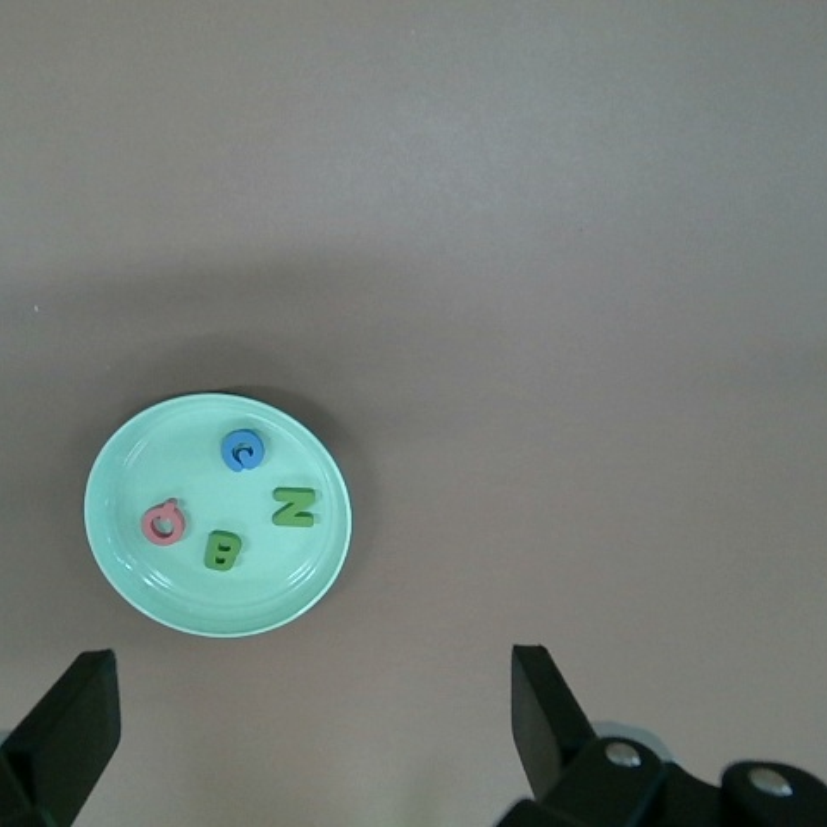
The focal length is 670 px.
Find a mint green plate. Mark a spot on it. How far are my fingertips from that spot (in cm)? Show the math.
Where the fingertips would meet: at (314, 659), depth ≈ 16.4 cm
Mint green plate: at (161, 455), depth ≈ 50.3 cm
Ahead = object depth − fingertip depth = 50.3 − 16.4 = 33.9 cm
Right of the fingertips ≈ -13.8 cm
Down from the fingertips ≈ -3.0 cm
Total distance = √(ahead² + right² + down²) = √(33.9² + (-13.8)² + (-3.0)²) = 36.7 cm
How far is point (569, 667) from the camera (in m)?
0.568
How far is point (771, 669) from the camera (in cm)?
57.2
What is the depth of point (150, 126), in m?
0.444
